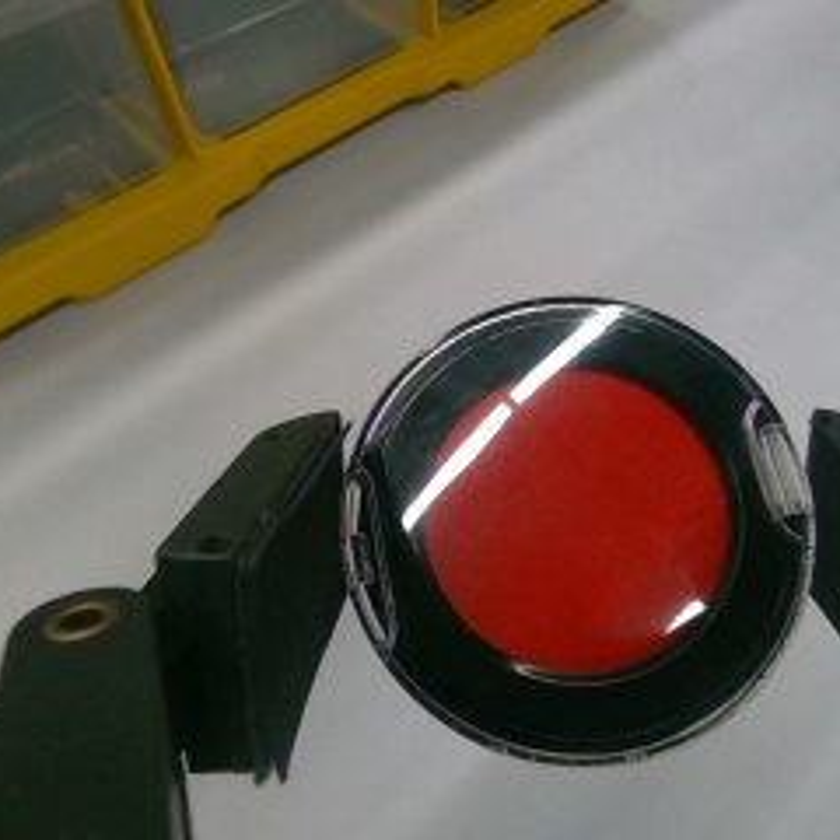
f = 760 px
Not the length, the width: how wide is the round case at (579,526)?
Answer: 5.1 cm, roughly.
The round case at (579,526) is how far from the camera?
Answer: Estimated at 8.3 cm.
